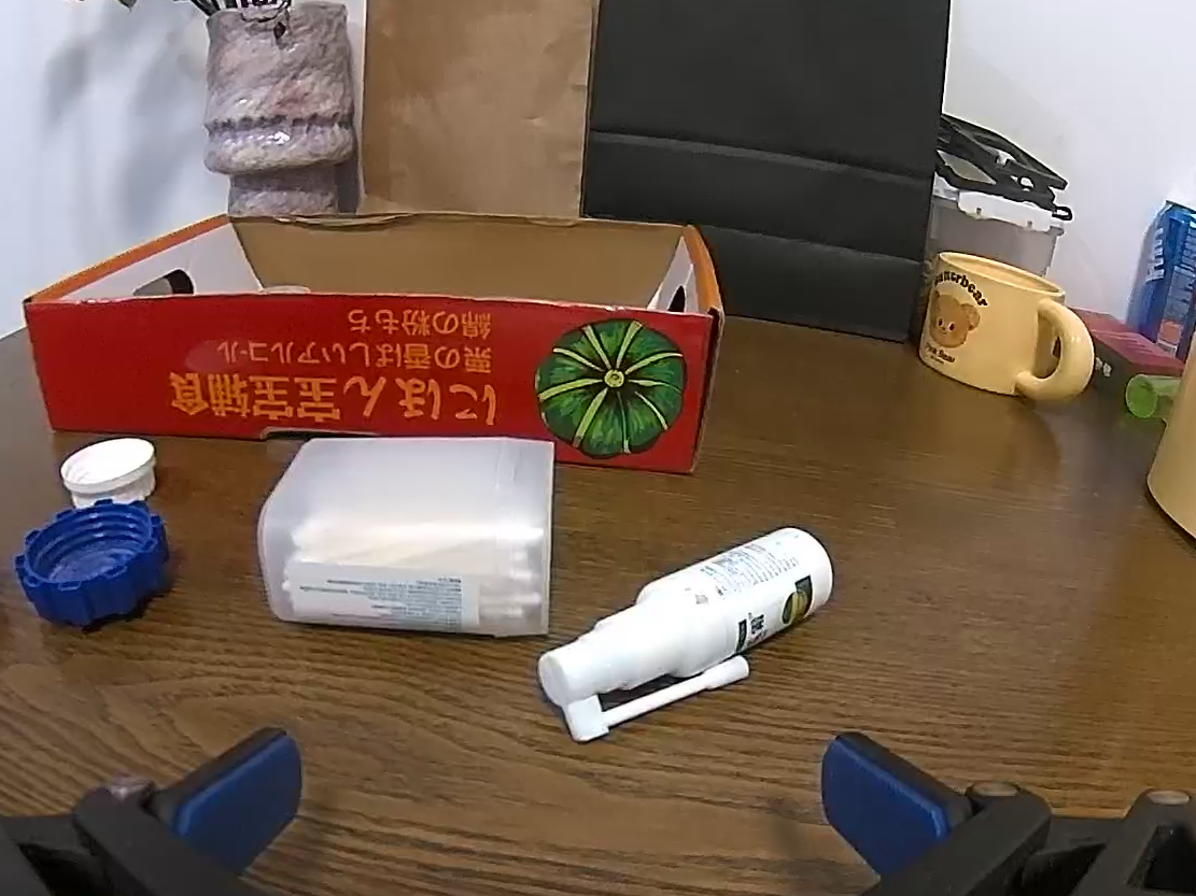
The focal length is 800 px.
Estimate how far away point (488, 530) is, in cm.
21.3
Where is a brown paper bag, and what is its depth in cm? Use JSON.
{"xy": [476, 85], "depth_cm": 55.1}
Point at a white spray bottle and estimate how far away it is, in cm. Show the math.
Pixel: (695, 615)
Edges: (665, 574), (713, 689)
Apparent size = √((713 − 665)² + (689 − 574)²) = 125 px
Actual size ≈ 3.4 cm
Distance = focal length × actual size / apparent size = 800 × 3.4 / 125 = 21.8 cm
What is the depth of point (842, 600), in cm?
25.9
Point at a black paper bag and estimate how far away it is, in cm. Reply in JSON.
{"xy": [765, 62], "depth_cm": 46.7}
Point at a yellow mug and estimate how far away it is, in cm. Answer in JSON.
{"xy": [992, 337], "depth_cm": 44.9}
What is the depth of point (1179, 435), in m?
0.323
